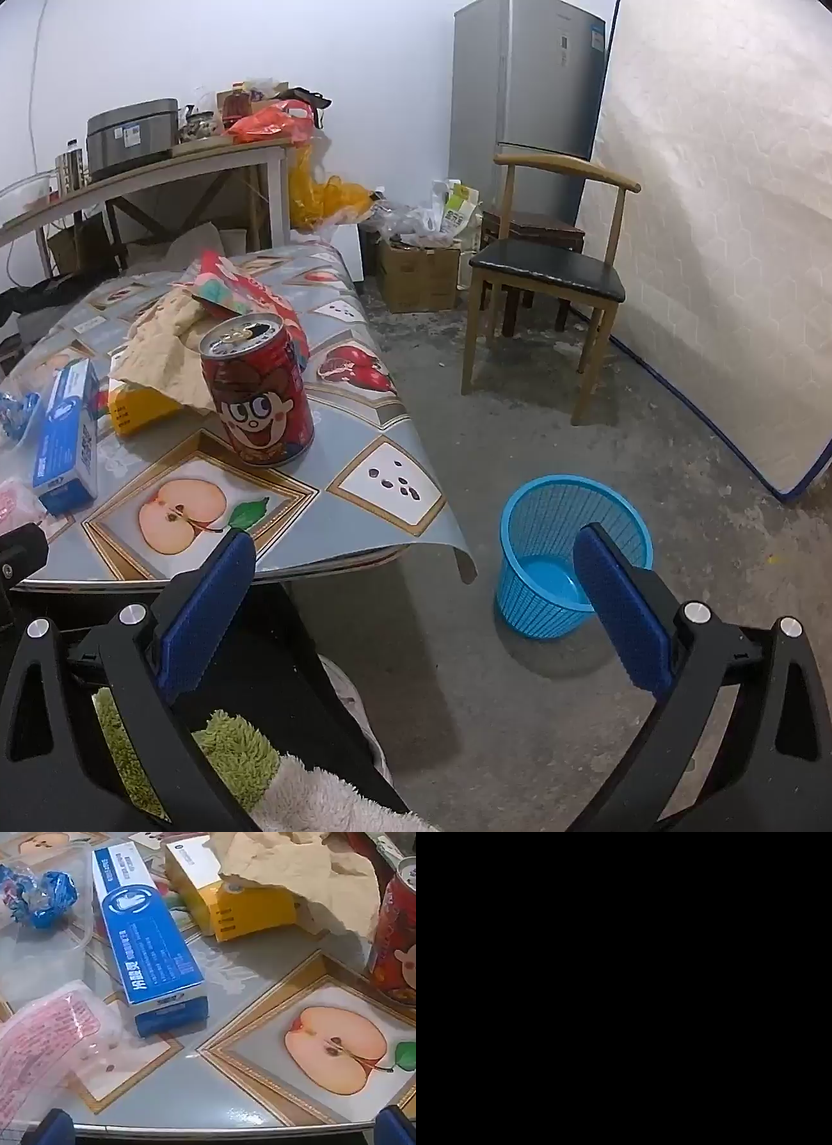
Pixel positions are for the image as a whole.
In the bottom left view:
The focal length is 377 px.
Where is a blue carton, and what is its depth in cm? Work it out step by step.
Pixel: (147, 941)
Opposite edges: (112, 949), (177, 925)
Size in the image = √((177 − 112)² + (949 − 925)²) = 69 px
True size ≈ 4.6 cm
Depth = focal length × true size ÷ size in the image = 377 × 4.6 ÷ 69 = 25.1 cm
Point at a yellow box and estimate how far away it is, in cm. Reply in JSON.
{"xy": [223, 894], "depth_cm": 27.8}
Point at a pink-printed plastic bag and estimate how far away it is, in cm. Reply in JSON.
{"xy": [27, 1053], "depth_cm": 18.6}
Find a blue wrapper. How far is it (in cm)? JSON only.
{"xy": [34, 894], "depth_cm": 27.2}
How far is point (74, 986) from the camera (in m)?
0.215
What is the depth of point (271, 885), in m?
0.230
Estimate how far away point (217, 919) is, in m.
0.274
